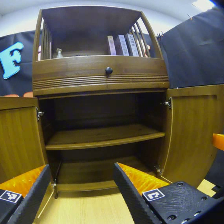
In this image, the small bottle at (59, 52) is behind the inner shelf at (104, 136) by roughly 0.086 meters.
In camera coordinates, the wooden shoe cabinet at (100, 72) has a depth of 0.410 meters.
Measured in 3D, the distance from the spot at pixel (84, 53) to the inner shelf at (104, 136) is 0.600 meters.
From where the picture was taken, the spot at pixel (86, 39) is about 0.720 meters away.
The distance from the camera to the spot at pixel (80, 20) is 0.511 meters.
